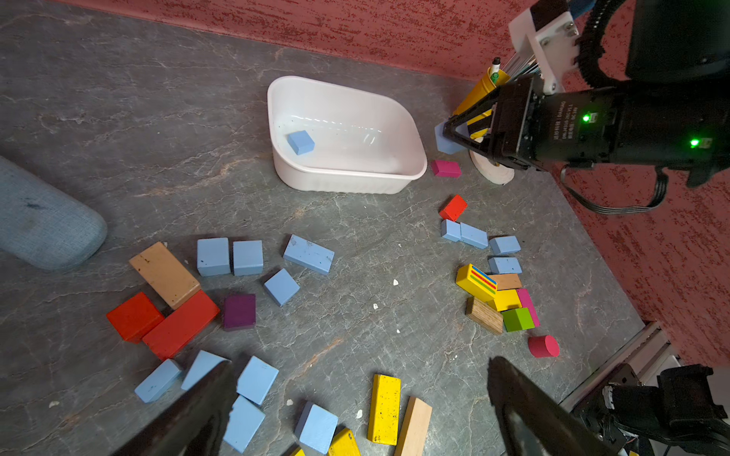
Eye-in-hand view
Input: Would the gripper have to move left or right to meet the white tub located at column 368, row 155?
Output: right
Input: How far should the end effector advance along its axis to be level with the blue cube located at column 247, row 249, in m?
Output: 0.184 m
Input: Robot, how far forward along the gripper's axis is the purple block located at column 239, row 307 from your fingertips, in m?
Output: 0.136 m
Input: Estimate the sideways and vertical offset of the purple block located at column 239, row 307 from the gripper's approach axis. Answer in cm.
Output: left by 12.4 cm / down by 10.0 cm
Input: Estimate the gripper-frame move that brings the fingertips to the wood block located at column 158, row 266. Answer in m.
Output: left by 0.198 m / down by 0.057 m / forward by 0.143 m
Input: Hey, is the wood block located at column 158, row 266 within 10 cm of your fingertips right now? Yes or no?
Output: no
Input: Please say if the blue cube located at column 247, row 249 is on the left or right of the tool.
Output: left
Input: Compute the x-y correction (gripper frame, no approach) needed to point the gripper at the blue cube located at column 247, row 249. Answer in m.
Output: left by 0.129 m / down by 0.064 m
